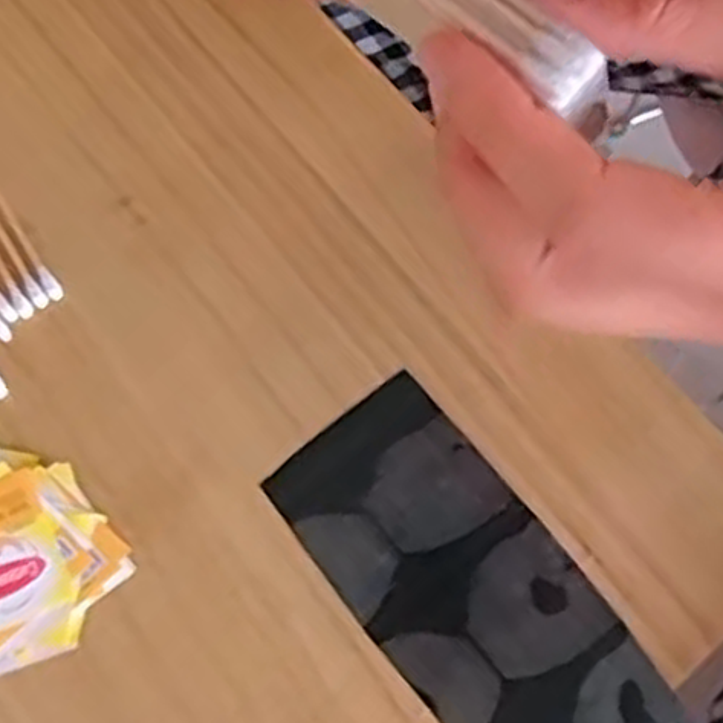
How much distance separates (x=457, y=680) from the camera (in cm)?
32.5

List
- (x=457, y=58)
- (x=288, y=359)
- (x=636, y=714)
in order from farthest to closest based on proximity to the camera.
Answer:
1. (x=288, y=359)
2. (x=636, y=714)
3. (x=457, y=58)

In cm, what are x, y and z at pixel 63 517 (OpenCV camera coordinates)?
(-9.1, 4.8, 34.1)

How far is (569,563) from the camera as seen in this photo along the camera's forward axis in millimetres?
331

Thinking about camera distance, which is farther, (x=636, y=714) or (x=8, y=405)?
(x=8, y=405)

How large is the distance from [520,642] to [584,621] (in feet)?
0.068

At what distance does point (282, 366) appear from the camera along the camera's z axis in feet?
1.155

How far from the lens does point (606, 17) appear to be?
0.195m

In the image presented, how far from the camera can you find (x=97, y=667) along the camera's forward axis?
13.09 inches

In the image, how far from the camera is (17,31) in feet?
1.307

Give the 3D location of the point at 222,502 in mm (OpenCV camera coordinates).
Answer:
(-43, 44, 343)

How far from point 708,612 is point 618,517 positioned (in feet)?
0.126

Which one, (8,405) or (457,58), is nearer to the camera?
(457,58)

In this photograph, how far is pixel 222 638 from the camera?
333 mm

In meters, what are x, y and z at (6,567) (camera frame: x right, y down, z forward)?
(-0.106, 0.062, 0.337)

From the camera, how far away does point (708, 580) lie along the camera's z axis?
323 mm

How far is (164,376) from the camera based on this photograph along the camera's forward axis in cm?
35.2

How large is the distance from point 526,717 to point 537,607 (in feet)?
0.104

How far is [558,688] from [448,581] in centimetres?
4.5

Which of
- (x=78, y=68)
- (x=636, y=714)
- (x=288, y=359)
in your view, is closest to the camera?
(x=636, y=714)

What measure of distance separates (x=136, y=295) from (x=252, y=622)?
113mm

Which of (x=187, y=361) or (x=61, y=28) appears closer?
(x=187, y=361)
